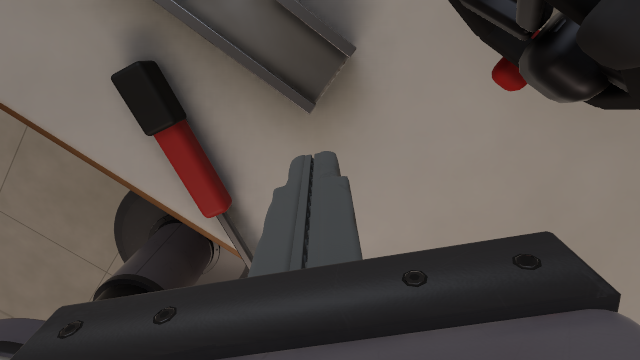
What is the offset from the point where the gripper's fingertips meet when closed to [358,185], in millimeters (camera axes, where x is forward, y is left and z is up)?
(112, -34, -8)

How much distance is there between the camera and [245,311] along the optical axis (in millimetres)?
68

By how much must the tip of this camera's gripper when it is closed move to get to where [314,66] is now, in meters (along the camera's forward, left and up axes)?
(0.058, 0.002, 0.076)

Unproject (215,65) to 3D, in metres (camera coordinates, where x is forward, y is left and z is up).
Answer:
(0.269, 0.080, 0.088)

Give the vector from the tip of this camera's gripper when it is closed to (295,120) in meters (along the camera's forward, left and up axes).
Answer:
(0.095, 0.018, 0.045)

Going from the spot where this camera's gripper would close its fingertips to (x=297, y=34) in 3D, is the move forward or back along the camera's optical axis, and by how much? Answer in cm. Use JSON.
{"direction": "forward", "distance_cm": 5.1}

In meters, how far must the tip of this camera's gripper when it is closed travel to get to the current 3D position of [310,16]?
0.108

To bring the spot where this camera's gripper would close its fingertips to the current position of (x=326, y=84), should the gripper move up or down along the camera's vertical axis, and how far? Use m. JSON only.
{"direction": "up", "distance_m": 0.064}

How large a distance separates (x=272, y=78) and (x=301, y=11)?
0.150 feet

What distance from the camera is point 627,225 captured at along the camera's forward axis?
29.8 cm

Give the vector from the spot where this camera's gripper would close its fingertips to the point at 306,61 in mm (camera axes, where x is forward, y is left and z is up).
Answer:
(57, 8, 79)

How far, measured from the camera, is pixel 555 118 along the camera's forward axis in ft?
0.889

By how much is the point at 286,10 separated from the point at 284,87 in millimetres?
50

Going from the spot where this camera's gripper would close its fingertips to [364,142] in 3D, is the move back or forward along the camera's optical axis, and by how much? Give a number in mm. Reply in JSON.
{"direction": "forward", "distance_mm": 99}

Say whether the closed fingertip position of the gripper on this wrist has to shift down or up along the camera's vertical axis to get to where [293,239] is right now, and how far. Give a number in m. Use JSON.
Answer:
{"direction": "down", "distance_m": 0.021}

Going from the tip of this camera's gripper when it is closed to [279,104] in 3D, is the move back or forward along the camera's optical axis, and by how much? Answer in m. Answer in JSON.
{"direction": "forward", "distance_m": 0.091}

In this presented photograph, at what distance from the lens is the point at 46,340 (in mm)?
71

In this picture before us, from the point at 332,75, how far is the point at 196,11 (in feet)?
0.329

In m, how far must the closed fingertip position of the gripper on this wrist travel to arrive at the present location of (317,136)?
0.104

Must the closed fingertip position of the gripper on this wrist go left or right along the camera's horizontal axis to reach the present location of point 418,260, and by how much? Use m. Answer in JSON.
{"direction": "right", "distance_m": 0.021}
